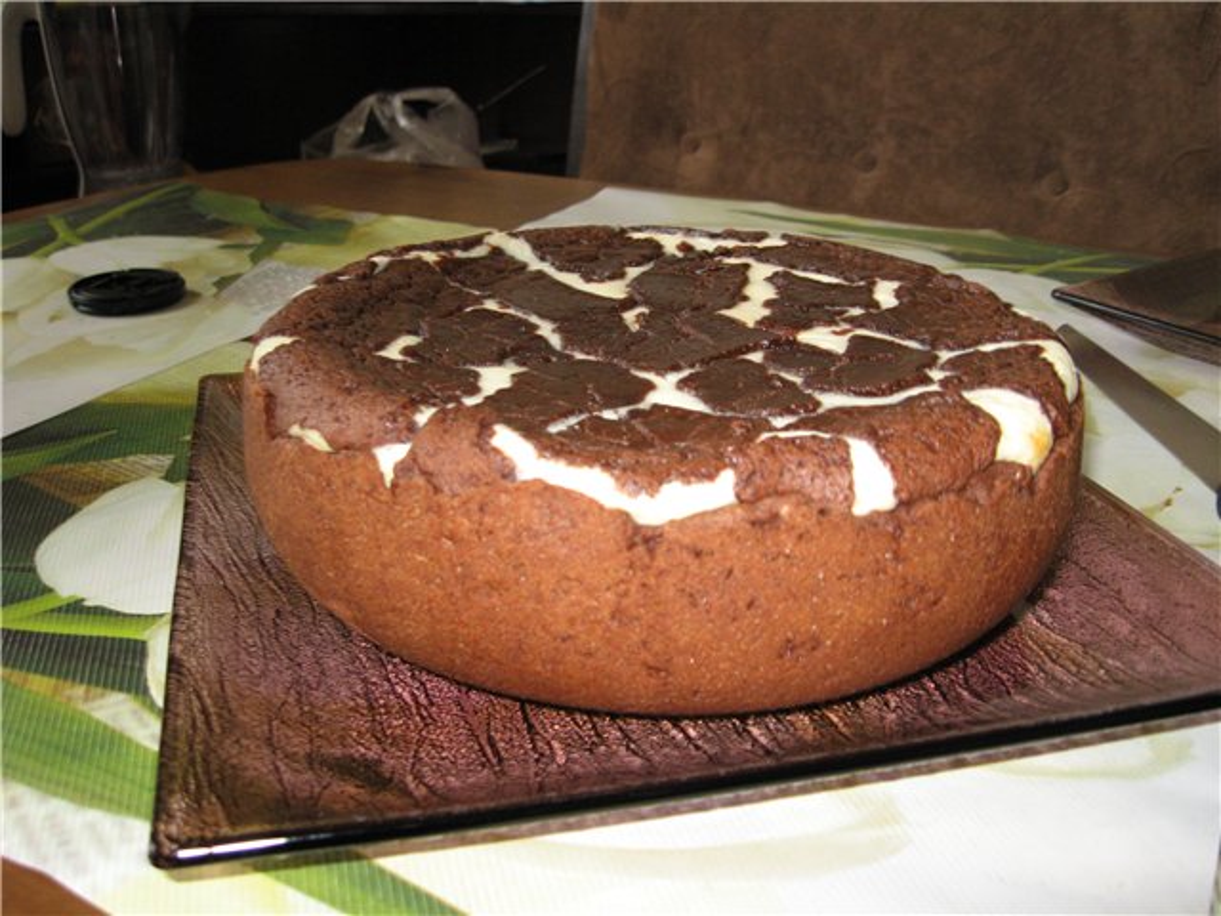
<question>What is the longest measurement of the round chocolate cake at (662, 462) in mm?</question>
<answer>~241 mm</answer>
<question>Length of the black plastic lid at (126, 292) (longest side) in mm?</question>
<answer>~52 mm</answer>
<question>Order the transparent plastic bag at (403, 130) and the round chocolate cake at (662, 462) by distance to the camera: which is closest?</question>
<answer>the round chocolate cake</answer>
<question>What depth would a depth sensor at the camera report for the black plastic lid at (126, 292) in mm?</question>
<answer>~802 mm</answer>
